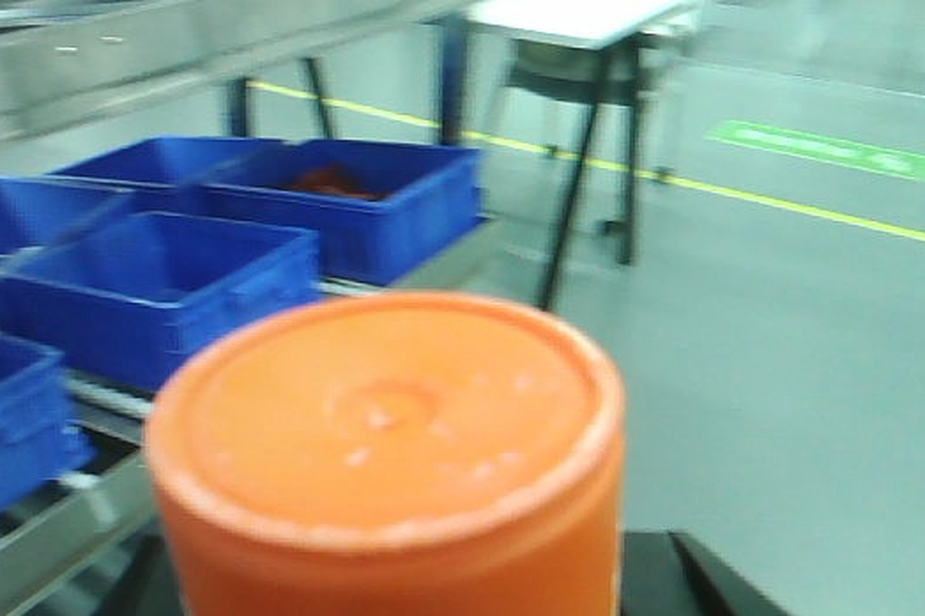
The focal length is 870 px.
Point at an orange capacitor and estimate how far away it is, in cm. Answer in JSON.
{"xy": [388, 471], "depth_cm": 7.8}
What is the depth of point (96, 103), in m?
0.89
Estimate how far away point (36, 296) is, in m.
1.29
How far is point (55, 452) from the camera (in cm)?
111.5
